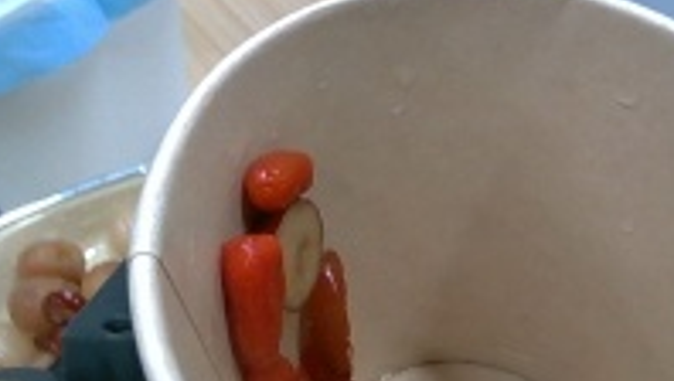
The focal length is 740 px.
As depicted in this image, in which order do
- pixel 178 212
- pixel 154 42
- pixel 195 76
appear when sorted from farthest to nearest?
pixel 195 76, pixel 154 42, pixel 178 212

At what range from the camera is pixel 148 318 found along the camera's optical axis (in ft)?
0.221

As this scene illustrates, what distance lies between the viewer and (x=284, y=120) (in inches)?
3.83

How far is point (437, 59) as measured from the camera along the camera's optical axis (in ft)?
0.356

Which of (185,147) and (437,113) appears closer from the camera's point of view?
(185,147)

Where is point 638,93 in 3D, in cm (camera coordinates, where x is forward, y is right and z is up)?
(9.7, 4.1, 1.3)

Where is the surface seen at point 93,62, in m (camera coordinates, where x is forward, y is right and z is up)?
(0.413, -0.130, 0.069)

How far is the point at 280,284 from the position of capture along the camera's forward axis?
0.091m

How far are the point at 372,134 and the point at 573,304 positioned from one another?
0.178 feet

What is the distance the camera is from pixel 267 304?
88 millimetres

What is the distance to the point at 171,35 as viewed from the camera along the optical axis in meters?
0.473

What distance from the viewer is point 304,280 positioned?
0.331 ft

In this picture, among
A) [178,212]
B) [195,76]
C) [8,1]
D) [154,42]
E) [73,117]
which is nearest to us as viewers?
[178,212]

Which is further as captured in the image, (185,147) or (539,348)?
(539,348)

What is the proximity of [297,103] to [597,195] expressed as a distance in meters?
0.052

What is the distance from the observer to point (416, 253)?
5.77 inches

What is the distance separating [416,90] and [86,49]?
0.922 feet

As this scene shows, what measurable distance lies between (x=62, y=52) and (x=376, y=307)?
9.84 inches

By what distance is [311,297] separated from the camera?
10.5 centimetres

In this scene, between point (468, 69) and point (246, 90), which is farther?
point (468, 69)

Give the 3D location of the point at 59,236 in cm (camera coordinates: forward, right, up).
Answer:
(29.3, -10.6, -1.8)

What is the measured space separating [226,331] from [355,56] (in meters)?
0.041
